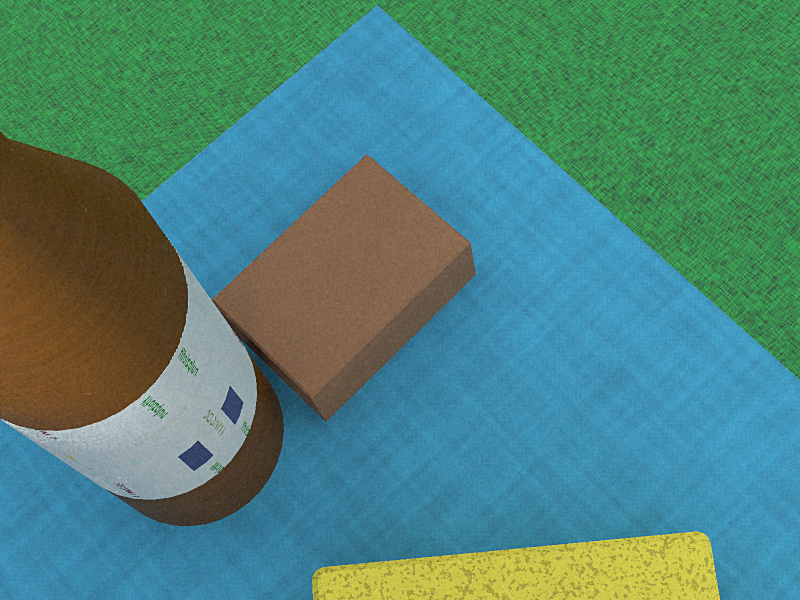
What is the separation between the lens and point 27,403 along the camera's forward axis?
0.278 m

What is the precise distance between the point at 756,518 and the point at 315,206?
0.551 feet

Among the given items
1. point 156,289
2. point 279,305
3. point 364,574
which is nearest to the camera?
point 156,289

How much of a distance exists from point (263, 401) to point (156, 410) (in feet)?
0.253

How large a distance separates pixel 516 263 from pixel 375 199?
5.4cm

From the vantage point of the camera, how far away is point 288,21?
1317 mm

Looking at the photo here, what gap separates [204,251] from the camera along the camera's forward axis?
0.440 meters

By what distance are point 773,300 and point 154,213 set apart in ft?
2.686

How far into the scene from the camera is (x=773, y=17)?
125.2 centimetres

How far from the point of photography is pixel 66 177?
264mm

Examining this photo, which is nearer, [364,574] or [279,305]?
[364,574]

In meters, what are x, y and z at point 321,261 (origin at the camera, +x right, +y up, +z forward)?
(-0.025, 0.012, 0.402)

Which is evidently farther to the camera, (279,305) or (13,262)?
(279,305)

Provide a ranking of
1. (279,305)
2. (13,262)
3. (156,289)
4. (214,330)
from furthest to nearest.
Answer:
(279,305)
(214,330)
(156,289)
(13,262)

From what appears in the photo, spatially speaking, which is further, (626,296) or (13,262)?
(626,296)

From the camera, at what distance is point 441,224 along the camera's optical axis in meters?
0.402

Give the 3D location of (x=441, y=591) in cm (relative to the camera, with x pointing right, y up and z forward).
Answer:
(1.2, -8.2, 35.9)

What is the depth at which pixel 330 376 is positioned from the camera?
15.28 inches

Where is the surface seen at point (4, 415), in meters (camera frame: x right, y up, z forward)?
(-0.091, -0.026, 0.291)

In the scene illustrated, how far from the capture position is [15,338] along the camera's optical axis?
0.262 metres

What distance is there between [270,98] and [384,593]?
18.9cm

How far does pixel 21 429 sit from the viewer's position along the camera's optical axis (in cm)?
30.3

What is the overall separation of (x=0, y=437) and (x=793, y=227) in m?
0.903
